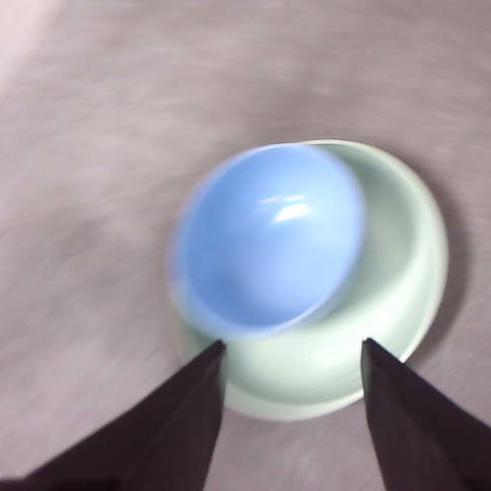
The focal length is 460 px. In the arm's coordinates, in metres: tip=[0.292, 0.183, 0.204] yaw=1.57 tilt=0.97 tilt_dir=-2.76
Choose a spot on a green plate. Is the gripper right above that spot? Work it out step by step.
Green plate: at (300, 372)
Spot straight below the gripper: (441, 432)
Offset right in the picture ≈ -0.084 m
Offset up in the picture ≈ 0.040 m
Picture right, in the arm's axes = (cos(yaw), sin(yaw)) = (cos(1.57), sin(1.57)) = (0.001, 1.000)
Picture up, in the arm's axes = (-sin(yaw), cos(yaw)) = (-1.000, 0.001)
Move = offset right × picture right + offset up × picture up = -0.084 × (0.001, 1.000) + 0.040 × (-1.000, 0.001) = (-0.040, -0.084) m
Goal = tip + move = (0.292, 0.183) + (-0.040, -0.084) = (0.252, 0.099) m
Length of the move = √((-0.040)² + (-0.084)²) = 0.093 m
Lined up (within 0.02 m)? 0.093 ≥ 0.02, so no
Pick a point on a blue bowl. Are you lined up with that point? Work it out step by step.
Blue bowl: at (266, 246)
Spot straight below the gripper: (441, 432)
Offset right in the picture ≈ -0.104 m
Offset up in the picture ≈ 0.134 m
Picture right, in the arm's axes = (cos(yaw), sin(yaw)) = (cos(1.57), sin(1.57)) = (0.001, 1.000)
Picture up, in the arm's axes = (-sin(yaw), cos(yaw)) = (-1.000, 0.001)
Move = offset right × picture right + offset up × picture up = -0.104 × (0.001, 1.000) + 0.134 × (-1.000, 0.001) = (-0.134, -0.104) m
Goal = tip + move = (0.292, 0.183) + (-0.134, -0.104) = (0.158, 0.079) m
Length of the move = √((-0.134)² + (-0.104)²) = 0.170 m
Lined up (within 0.02 m)? 0.170 ≥ 0.02, so no
